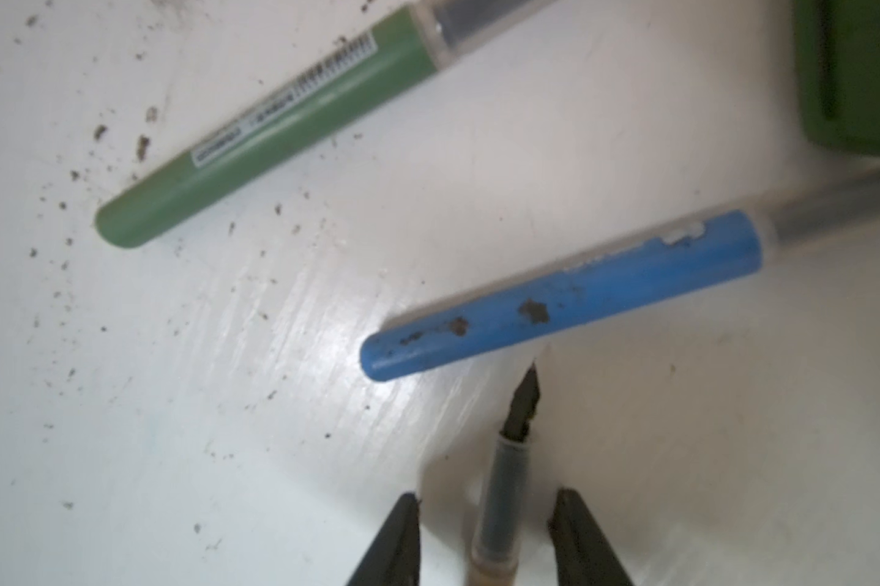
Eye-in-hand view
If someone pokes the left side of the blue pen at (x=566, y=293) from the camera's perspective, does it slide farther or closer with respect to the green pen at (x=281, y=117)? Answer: Farther.
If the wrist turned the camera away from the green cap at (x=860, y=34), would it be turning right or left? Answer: Left.
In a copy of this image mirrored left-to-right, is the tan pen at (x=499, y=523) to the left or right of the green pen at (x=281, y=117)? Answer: Left.
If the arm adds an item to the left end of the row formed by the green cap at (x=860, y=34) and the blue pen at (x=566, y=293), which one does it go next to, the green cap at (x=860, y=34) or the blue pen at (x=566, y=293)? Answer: The blue pen.
